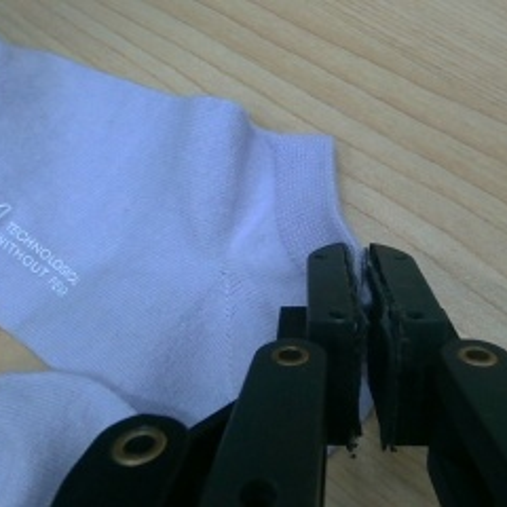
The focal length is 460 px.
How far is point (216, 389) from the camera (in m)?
0.089
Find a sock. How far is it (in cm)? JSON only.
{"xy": [115, 216], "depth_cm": 13.0}
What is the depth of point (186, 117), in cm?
13.4
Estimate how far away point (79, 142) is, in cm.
14.2
